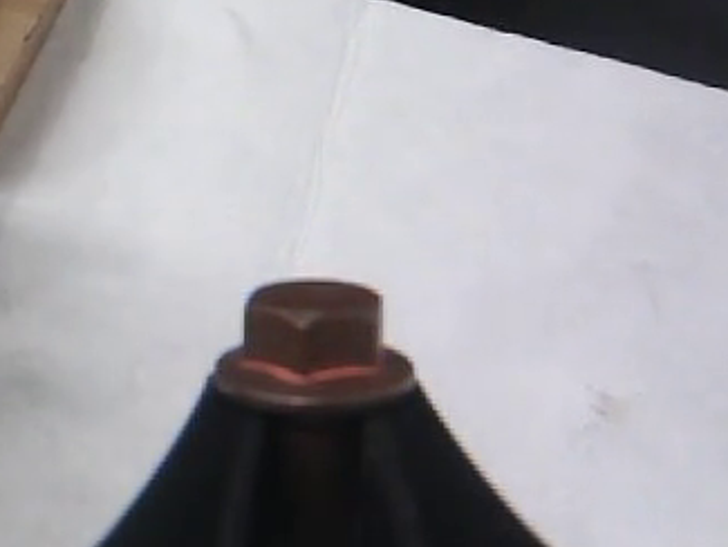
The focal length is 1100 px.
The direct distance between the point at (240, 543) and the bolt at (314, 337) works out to 2.8 cm.
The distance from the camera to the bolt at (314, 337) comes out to 11.0 cm.
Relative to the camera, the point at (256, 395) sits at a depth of 10.9 cm.
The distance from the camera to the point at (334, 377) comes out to 11.1 cm.
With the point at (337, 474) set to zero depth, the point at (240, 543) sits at -2.3 cm.
